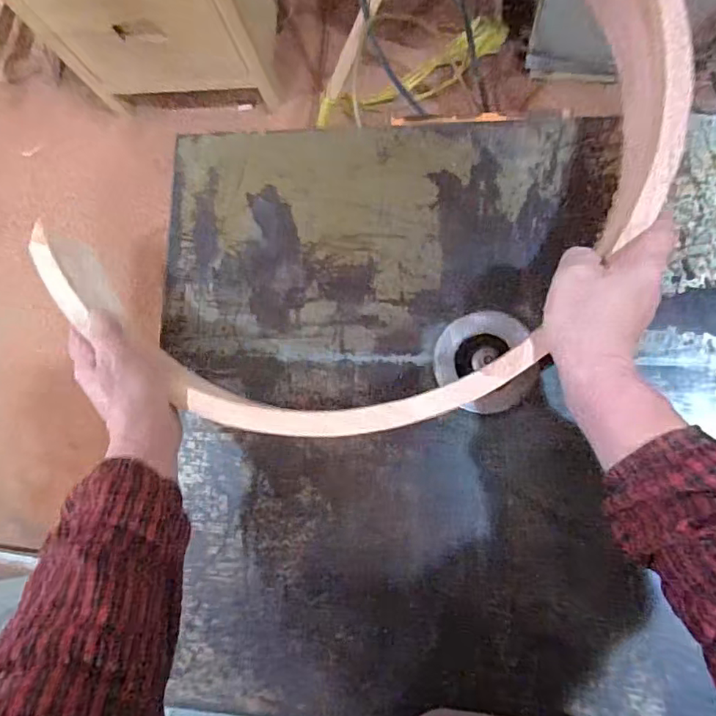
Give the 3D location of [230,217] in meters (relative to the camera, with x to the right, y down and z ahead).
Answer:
(-0.131, -0.143, 0.556)

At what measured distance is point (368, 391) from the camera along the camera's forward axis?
0.511 metres

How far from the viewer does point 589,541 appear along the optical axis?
1.515ft

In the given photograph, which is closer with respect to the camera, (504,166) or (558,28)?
(504,166)

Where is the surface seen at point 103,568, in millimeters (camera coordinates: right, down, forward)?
(-163, 135, 339)

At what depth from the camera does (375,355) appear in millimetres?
513

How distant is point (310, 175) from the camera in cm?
54.3

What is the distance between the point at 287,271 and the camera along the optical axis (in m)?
0.537

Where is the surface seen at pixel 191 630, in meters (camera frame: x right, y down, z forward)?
(-0.158, 0.259, 0.502)

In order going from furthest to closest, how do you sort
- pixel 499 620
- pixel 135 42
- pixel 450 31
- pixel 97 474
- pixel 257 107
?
pixel 257 107, pixel 450 31, pixel 135 42, pixel 499 620, pixel 97 474

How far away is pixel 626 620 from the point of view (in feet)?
1.491

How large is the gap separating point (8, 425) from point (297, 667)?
1.414m

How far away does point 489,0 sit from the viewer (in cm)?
125.8

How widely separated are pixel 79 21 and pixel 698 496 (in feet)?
4.415

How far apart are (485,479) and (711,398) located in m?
0.205

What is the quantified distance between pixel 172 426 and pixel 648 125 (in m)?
0.455

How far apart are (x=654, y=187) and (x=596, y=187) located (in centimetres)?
9.4

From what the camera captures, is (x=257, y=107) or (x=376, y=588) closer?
(x=376, y=588)

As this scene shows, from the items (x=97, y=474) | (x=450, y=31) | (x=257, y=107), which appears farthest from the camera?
(x=257, y=107)

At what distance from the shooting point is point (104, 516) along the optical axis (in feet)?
1.183

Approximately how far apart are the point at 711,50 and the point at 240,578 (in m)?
1.261

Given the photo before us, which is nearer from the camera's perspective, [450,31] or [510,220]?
[510,220]

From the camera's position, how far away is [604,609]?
45.7 centimetres
